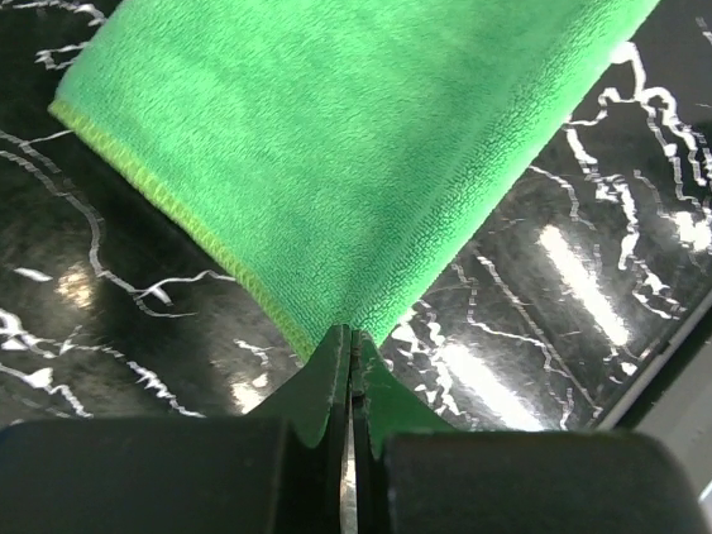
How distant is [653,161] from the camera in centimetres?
27.5

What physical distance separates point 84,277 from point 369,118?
117mm

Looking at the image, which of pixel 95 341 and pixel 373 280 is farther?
pixel 95 341

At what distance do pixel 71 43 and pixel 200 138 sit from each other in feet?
0.174

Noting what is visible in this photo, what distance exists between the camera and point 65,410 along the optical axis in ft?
0.609

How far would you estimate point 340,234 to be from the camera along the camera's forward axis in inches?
6.54

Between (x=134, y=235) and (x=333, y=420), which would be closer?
(x=333, y=420)

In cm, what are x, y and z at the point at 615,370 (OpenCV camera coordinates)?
(16.4, 6.5, 30.8)

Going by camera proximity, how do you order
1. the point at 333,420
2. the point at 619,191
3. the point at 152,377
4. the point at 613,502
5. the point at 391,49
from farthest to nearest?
the point at 619,191
the point at 152,377
the point at 391,49
the point at 333,420
the point at 613,502

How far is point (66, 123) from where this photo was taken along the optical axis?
15.0 centimetres

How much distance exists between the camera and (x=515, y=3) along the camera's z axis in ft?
0.590

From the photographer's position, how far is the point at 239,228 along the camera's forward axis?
16.5 centimetres

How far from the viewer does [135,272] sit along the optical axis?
0.603 feet

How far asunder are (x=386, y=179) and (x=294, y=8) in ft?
0.208

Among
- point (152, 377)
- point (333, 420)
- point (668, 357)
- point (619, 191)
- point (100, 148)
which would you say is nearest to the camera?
point (333, 420)

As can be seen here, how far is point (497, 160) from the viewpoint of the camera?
15.6 cm

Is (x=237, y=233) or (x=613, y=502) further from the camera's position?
(x=237, y=233)

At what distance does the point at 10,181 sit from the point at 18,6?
5.4cm

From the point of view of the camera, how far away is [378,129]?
17.3 centimetres

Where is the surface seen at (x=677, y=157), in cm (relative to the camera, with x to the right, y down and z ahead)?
(18.5, -6.3, 28.2)

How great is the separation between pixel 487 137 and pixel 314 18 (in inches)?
2.77

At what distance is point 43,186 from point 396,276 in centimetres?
12.2

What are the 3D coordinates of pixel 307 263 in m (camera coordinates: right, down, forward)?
(-0.016, -0.001, 0.165)
